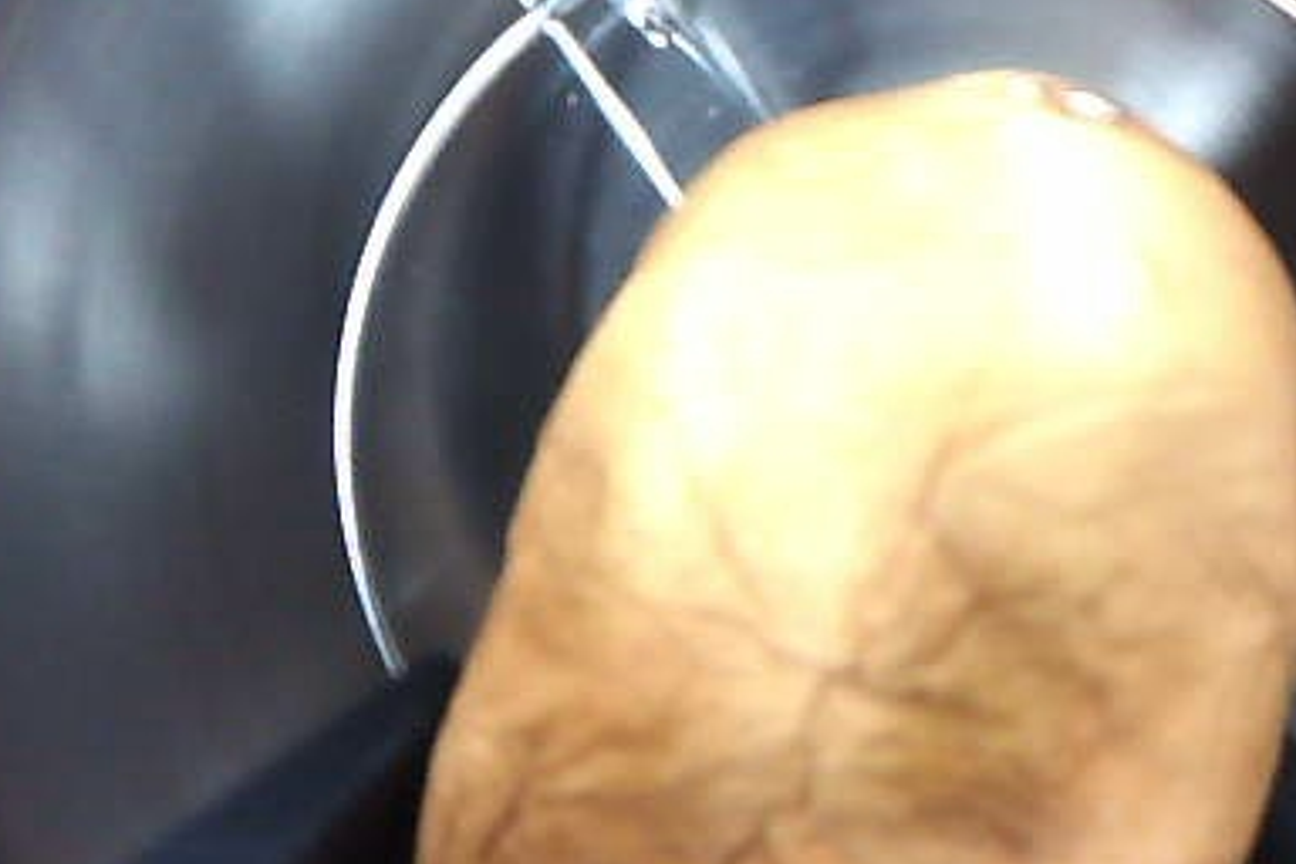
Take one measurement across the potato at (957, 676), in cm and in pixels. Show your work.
Physical size ≈ 4.3 cm
Edge pixels: (507, 557), (1277, 761)
Size in the image = √((1277 - 507)² + (761 - 557)²) = 797 px
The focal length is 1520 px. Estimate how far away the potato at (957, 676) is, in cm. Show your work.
Depth = focal length × physical size / size in the image = 1520 × 4.3 / 797 = 8.2 cm
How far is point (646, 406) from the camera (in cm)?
8.0
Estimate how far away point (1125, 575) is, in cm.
7.8
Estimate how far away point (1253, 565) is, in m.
0.08
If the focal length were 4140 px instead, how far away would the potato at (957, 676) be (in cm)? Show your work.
Depth = focal length × physical size / size in the image = 4140 × 4.3 / 797 = 22.3 cm
